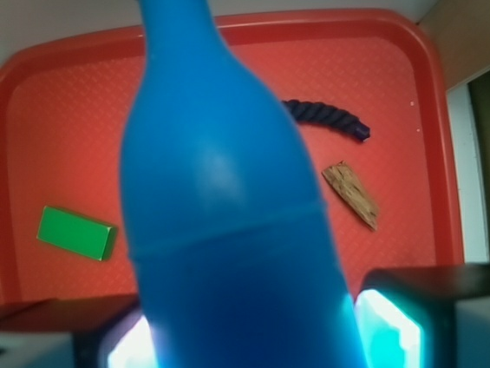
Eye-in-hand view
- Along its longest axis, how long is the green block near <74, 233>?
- 65 mm
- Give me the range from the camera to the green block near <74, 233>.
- 232 mm
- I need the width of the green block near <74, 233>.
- 31 mm
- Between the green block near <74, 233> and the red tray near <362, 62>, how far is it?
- 294 mm
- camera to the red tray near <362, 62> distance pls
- 254 mm
